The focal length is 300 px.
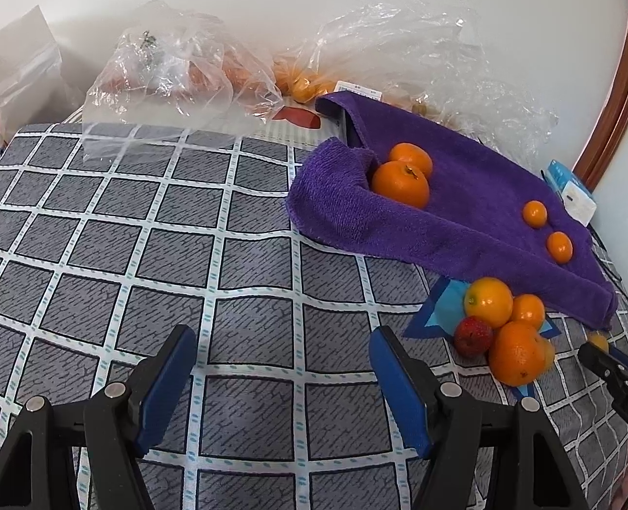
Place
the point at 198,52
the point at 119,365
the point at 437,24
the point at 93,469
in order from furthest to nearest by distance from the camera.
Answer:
the point at 437,24
the point at 198,52
the point at 119,365
the point at 93,469

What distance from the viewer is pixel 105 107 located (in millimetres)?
181

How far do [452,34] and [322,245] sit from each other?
33.5cm

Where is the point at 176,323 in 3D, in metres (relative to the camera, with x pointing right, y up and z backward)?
(-0.060, -0.031, -0.120)

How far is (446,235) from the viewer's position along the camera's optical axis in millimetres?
167

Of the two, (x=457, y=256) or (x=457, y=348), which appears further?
(x=457, y=256)

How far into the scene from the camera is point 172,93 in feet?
0.694

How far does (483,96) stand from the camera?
0.357 m

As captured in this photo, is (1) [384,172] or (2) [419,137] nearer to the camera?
(1) [384,172]

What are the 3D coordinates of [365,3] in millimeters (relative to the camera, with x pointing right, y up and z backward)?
(87, 361, -313)

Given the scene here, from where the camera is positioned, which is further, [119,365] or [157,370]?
[119,365]

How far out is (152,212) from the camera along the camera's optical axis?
156mm

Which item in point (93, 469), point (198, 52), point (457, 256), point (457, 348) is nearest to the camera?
point (93, 469)

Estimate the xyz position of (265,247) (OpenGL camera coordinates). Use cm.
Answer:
(-2.6, 0.4, -15.9)

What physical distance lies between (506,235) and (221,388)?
0.904 ft

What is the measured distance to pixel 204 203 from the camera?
17.1 cm

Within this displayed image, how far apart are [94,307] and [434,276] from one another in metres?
0.197

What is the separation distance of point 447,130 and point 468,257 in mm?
214

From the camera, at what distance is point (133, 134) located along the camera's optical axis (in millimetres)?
186

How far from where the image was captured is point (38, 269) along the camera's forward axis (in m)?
0.107

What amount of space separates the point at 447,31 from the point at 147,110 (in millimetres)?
357

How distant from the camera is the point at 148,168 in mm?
176

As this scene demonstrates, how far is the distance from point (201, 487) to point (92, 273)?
4.42 inches
